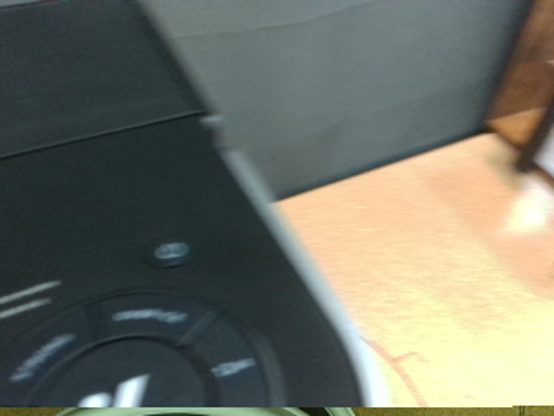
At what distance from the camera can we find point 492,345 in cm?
48.8

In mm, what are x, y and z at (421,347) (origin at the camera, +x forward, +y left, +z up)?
(486, -124, -128)

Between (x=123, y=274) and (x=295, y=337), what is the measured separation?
0.051m

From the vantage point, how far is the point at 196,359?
128mm

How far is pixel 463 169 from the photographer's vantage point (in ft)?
2.212

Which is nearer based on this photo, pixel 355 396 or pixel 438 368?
pixel 355 396

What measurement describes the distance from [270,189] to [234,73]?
0.513 ft

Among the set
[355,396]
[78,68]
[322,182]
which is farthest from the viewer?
[322,182]

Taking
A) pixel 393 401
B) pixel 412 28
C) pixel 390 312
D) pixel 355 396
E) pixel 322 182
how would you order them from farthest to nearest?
pixel 322 182, pixel 412 28, pixel 390 312, pixel 393 401, pixel 355 396

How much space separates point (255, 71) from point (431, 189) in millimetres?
264

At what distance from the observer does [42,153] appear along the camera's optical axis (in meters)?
0.184

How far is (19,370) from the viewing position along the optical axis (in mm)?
124

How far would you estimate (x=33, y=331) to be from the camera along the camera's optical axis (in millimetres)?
132

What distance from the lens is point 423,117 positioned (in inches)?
27.25

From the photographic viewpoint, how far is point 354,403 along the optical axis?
0.124 meters

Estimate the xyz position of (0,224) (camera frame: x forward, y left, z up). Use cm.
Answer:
(15.9, 8.5, -0.5)

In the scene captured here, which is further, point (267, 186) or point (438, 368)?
point (267, 186)

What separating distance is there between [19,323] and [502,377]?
43.5cm

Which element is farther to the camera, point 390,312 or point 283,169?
point 283,169

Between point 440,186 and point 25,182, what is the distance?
55.0 cm

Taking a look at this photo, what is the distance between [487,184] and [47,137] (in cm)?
56.9

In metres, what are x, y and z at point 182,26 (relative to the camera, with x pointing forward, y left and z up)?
(0.473, 0.091, 0.160)

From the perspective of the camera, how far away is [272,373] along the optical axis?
0.127 m
